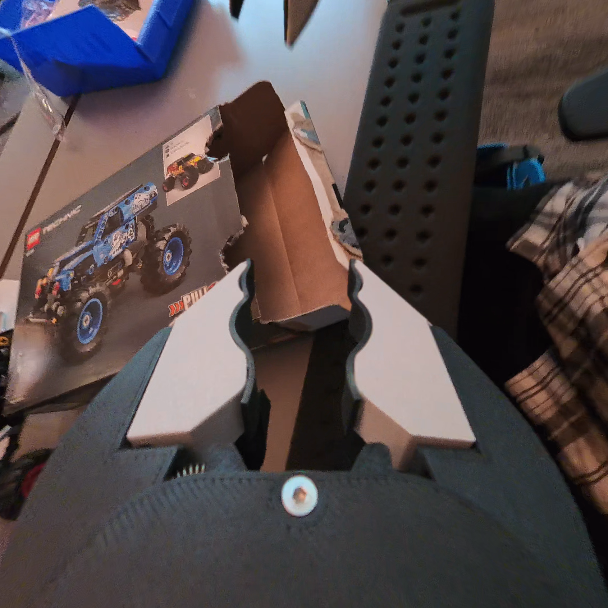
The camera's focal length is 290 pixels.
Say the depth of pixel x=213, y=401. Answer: Approximately 2.7 inches.
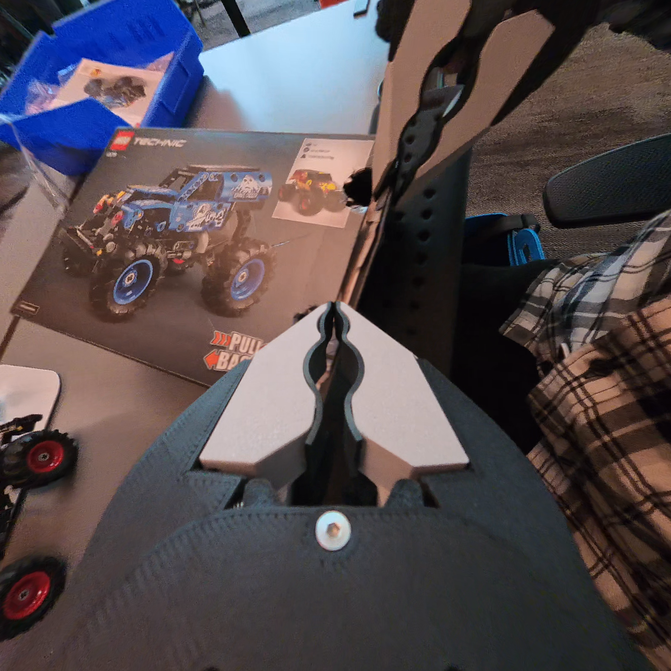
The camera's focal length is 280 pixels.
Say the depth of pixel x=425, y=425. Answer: Approximately 2.8 inches.
